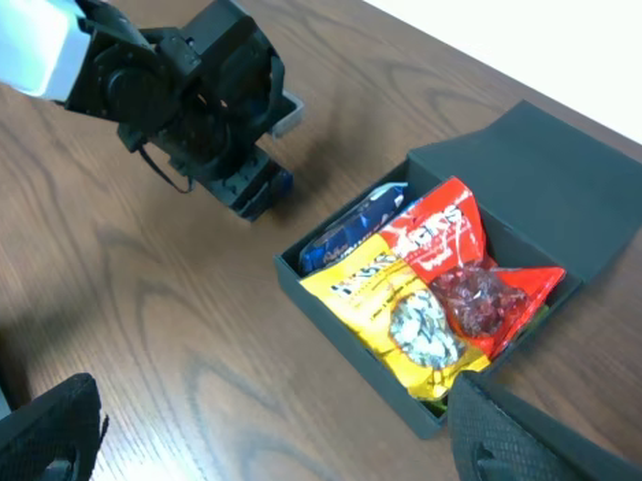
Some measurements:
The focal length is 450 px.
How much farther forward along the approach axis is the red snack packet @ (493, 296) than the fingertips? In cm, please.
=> 26.8
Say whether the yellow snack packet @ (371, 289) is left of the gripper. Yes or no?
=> No
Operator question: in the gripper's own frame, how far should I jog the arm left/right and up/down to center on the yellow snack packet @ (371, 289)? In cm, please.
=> right: 8.9 and down: 12.8
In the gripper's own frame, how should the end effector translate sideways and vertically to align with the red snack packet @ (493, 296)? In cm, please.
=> right: 19.9 and down: 13.5
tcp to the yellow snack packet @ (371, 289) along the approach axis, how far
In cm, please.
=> 26.8
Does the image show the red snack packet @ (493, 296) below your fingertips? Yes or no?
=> No
